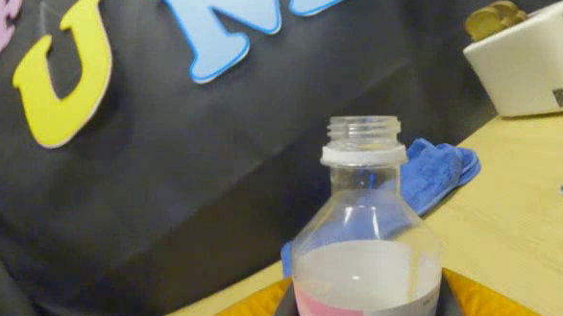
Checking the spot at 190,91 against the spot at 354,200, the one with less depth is the spot at 354,200.
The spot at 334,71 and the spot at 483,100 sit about 32.8 cm from each other.
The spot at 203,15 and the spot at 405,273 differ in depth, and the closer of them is the spot at 405,273.
